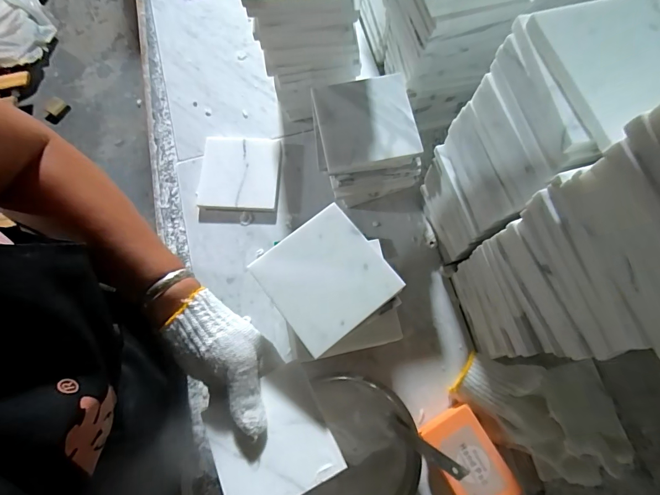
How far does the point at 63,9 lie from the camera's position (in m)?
1.520

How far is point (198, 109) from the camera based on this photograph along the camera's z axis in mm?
542

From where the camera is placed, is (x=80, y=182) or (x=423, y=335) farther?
(x=423, y=335)

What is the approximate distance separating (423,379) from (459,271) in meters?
0.130

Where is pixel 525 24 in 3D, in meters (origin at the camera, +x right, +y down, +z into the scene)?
(0.126, -0.144, 0.243)

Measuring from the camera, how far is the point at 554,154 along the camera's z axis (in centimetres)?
23.3

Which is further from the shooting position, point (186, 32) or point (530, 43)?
point (186, 32)

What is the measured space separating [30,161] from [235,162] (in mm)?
229

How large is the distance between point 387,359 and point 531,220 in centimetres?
24.8

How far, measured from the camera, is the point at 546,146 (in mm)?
238

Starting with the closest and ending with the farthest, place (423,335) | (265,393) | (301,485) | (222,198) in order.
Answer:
(301,485), (265,393), (423,335), (222,198)

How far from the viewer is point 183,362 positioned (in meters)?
0.345

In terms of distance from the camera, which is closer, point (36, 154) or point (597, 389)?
point (36, 154)

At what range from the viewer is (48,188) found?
1.037ft

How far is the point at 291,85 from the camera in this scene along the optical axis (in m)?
0.464

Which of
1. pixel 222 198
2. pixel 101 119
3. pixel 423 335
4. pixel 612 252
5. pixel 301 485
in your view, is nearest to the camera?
pixel 612 252

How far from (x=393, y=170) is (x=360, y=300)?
0.588 feet

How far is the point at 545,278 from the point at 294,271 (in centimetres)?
19.5

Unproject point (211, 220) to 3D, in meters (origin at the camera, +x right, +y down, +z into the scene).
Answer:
(-0.155, -0.036, 0.494)

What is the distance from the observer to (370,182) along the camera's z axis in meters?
0.456

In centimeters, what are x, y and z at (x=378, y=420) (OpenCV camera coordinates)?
(5.0, 17.9, 38.9)

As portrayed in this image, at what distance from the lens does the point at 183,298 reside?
33.9 cm

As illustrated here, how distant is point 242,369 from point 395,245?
24.5 cm
